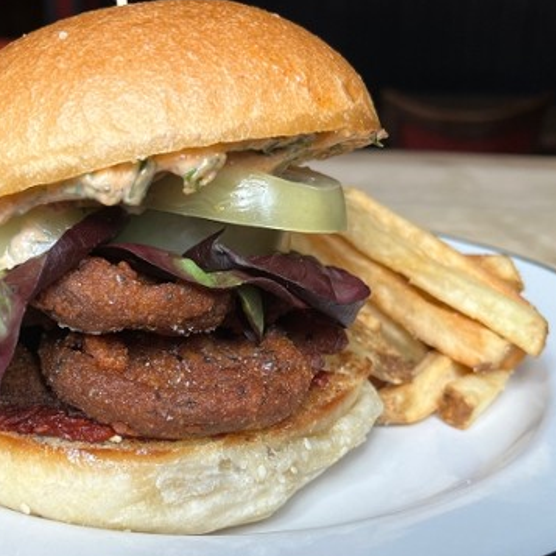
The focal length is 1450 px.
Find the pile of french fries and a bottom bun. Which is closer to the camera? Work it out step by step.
Pile of french fries: at (430, 315), depth ≈ 43.3 cm
Bottom bun: at (170, 466), depth ≈ 36.6 cm
Comparison: 36.6 < 43.3
Closer to the camera: bottom bun
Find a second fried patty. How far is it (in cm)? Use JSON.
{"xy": [176, 380], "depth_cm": 36.7}
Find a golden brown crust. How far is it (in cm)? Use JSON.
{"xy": [133, 97], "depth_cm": 35.4}
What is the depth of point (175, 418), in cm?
36.2
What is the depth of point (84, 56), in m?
0.36
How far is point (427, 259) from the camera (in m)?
0.43
